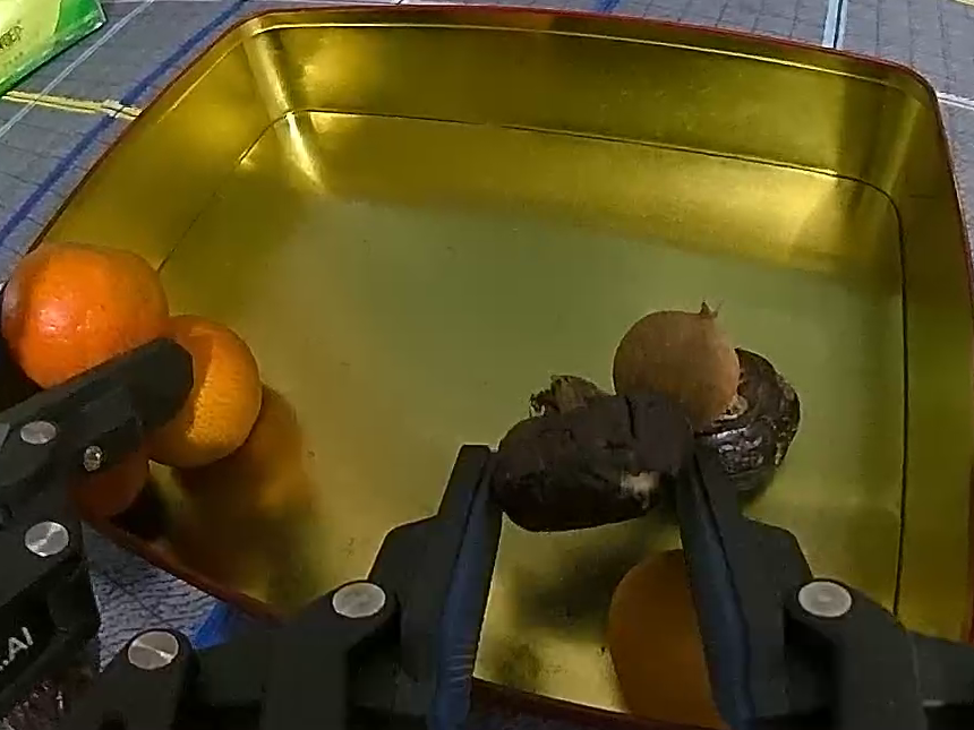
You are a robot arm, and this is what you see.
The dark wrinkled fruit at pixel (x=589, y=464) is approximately 2.0 centimetres in width.
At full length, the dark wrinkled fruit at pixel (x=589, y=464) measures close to 3.4 centimetres.
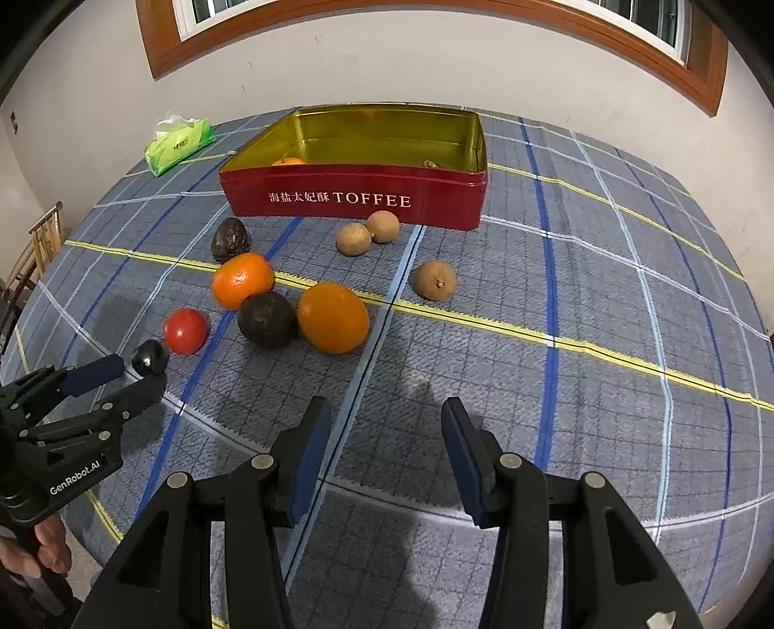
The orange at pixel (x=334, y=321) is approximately 3.5 centimetres in width.
